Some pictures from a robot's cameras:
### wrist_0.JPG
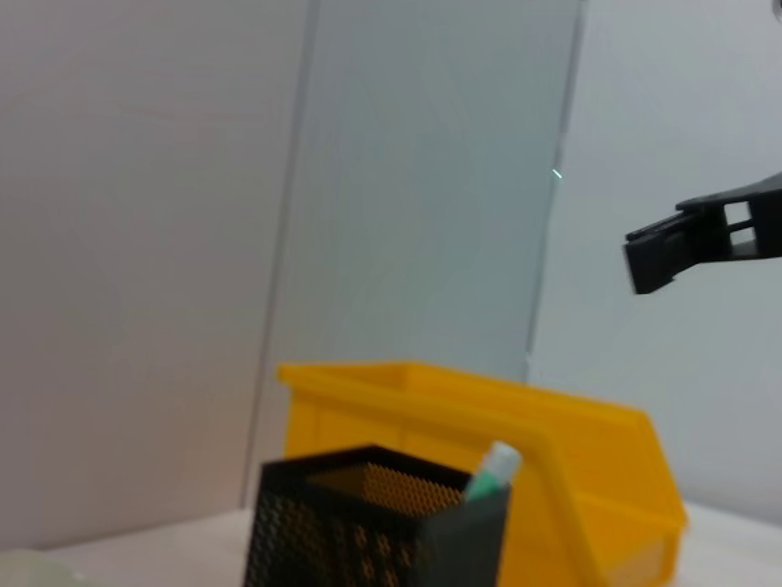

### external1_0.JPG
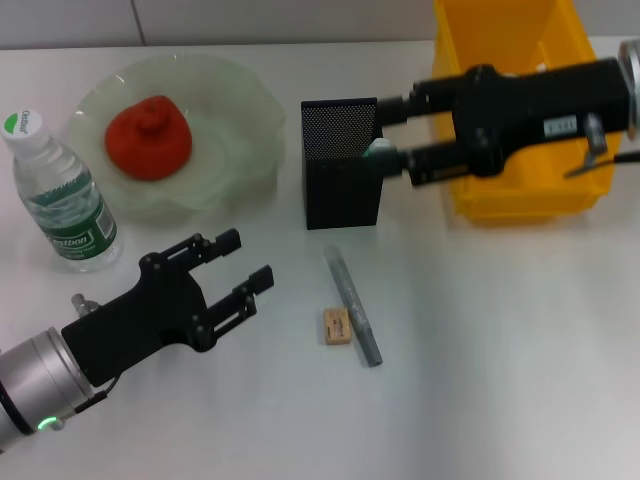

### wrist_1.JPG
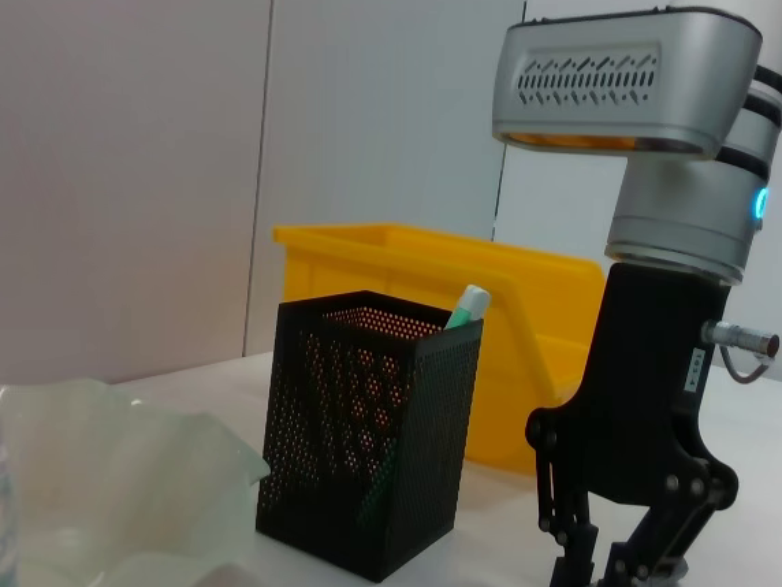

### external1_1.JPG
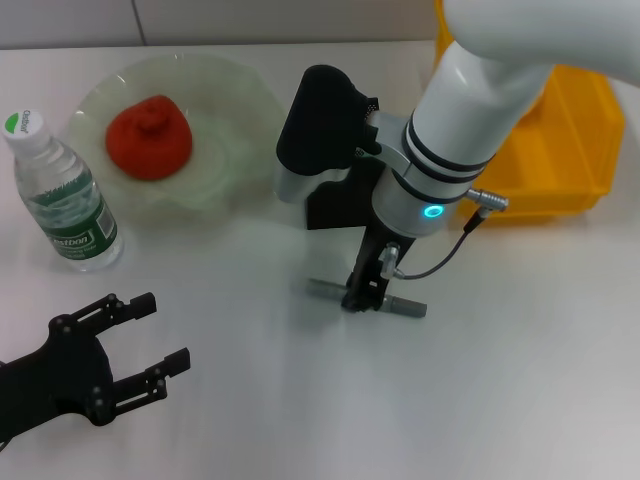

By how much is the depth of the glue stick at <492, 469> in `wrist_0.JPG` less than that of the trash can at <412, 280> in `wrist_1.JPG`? 19.0 centimetres.
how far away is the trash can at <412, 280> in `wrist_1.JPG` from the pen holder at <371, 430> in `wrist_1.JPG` 16.8 centimetres.
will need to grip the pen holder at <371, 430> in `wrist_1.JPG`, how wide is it 9.7 centimetres.
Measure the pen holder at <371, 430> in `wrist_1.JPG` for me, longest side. 13.5 centimetres.
